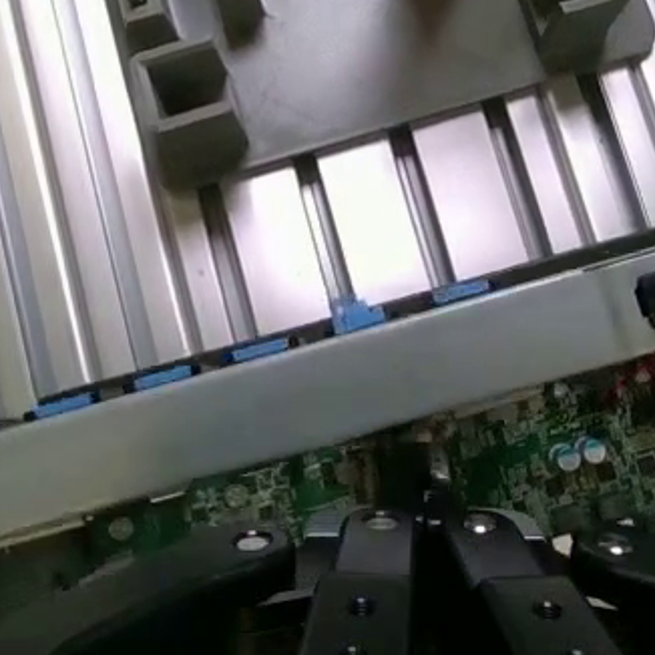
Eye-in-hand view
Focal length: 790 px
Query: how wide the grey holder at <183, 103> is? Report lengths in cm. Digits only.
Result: 3.2
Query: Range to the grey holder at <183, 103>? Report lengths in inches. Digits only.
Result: 11.7
